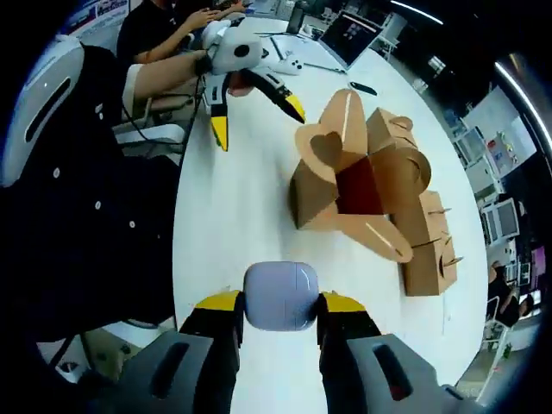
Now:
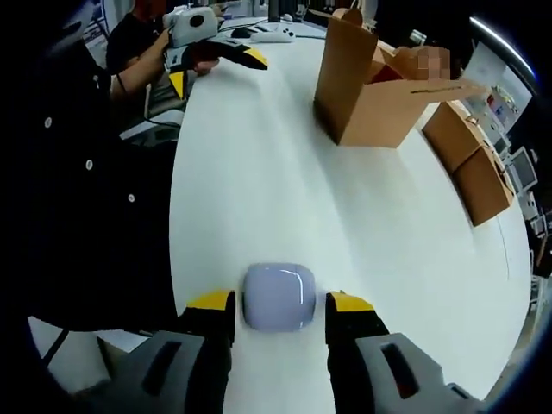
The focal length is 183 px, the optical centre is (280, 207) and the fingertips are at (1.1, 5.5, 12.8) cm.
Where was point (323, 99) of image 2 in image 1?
[297, 182]
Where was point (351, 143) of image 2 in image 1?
[309, 229]
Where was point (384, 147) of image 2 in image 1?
[337, 231]
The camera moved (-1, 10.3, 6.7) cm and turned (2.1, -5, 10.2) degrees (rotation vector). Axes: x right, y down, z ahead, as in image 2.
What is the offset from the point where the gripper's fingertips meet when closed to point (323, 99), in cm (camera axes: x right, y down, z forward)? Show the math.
Match in image 1: (297, 182)
Lens distortion: too large to triangulate
Depth ≈ 19.4 cm
Right of the camera ≈ 5.3 cm
Down from the camera ≈ -13.4 cm
Offset = (right, down, depth) - fingertips = (5.3, -13.4, 19.4) - (1.1, 5.5, 12.8) = (4.2, -18.9, 6.6) cm
Between the fingers? no
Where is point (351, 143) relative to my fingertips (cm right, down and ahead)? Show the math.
Match in image 1: (309, 229)
Lens distortion: too large to triangulate
Depth ≈ 18.5 cm
Right of the camera ≈ 8.0 cm
Down from the camera ≈ -7.2 cm
Offset = (right, down, depth) - fingertips = (8.0, -7.2, 18.5) - (1.1, 5.5, 12.8) = (6.9, -12.7, 5.7) cm
Between the fingers? no
